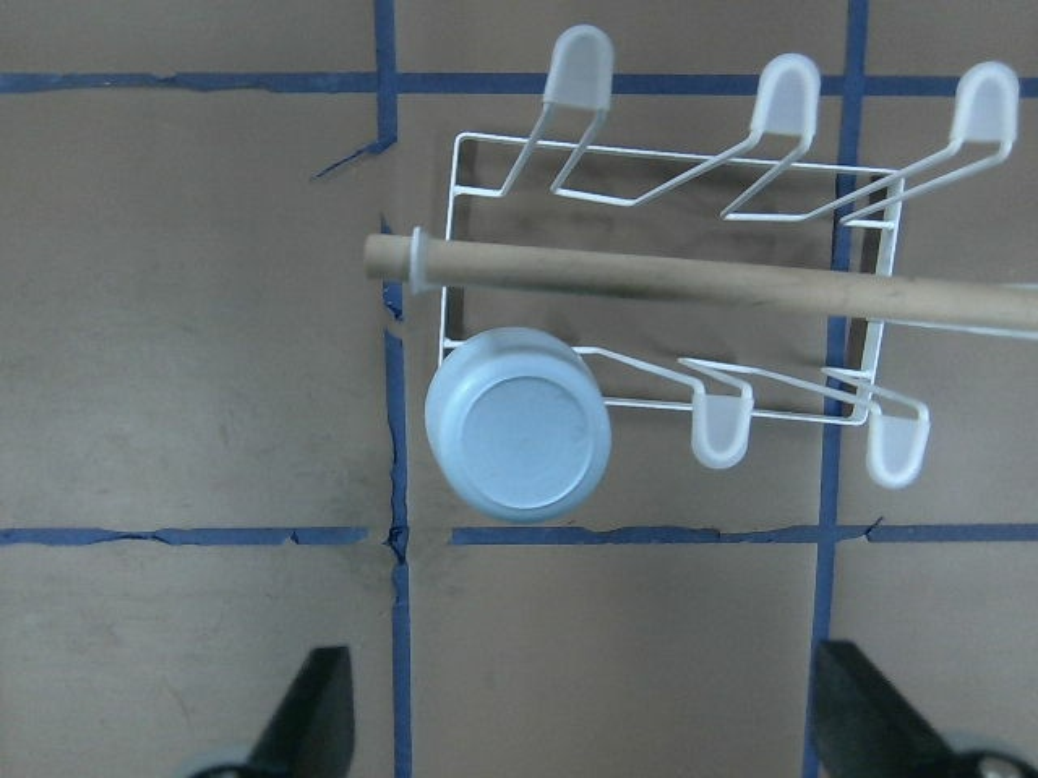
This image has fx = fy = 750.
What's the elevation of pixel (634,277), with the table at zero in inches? 6.8 inches.
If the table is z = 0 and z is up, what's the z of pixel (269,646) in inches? 0.0 inches.
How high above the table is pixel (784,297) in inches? 6.9 inches.
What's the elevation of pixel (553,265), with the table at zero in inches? 6.9 inches.
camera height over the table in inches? 15.7 inches.
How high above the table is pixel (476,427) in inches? 6.3 inches.
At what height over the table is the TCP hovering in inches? 9.8 inches.
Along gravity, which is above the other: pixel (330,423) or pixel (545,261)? Pixel (545,261).
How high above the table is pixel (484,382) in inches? 6.2 inches.
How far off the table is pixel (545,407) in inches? 6.3 inches.
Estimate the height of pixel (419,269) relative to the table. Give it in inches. 6.9 inches.
